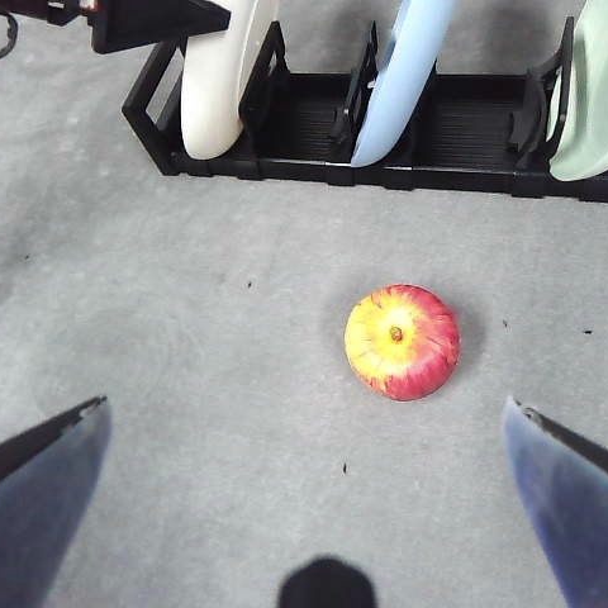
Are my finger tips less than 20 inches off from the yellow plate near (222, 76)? yes
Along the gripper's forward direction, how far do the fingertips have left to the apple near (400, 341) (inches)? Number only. 7.8
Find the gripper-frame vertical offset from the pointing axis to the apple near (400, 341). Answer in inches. down by 2.9
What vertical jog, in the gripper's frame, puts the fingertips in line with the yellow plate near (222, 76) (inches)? up by 2.9
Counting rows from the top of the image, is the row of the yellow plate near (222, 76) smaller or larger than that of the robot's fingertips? smaller
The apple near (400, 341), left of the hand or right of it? right
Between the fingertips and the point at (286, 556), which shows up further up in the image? the fingertips
